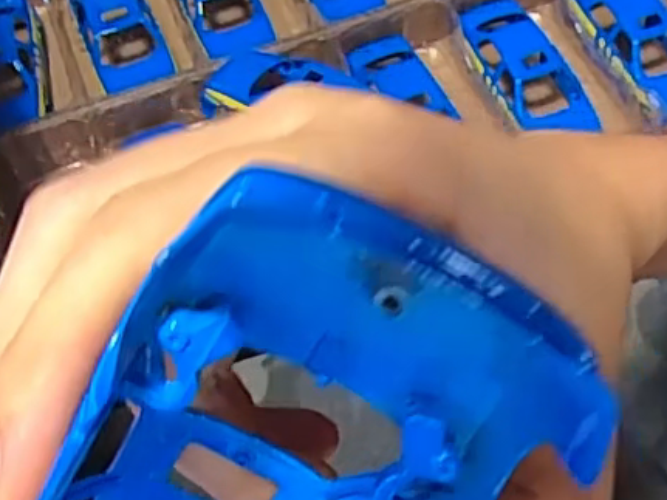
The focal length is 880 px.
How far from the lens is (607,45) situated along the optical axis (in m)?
0.569

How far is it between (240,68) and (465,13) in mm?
159

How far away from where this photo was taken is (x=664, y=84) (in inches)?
21.18

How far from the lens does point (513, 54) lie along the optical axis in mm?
545

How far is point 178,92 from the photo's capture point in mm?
545

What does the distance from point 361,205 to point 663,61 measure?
54.5 centimetres

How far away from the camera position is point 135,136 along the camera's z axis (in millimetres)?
564

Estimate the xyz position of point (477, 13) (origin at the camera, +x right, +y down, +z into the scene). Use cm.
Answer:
(9.5, -15.7, 57.3)

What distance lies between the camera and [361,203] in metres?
0.104

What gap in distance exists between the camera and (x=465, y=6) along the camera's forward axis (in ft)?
1.882

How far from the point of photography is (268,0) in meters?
0.643

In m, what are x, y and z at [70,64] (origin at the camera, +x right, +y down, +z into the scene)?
(-0.182, -0.128, 0.603)

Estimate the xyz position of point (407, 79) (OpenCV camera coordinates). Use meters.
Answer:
(0.046, -0.105, 0.537)

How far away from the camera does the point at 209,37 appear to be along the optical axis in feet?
1.861
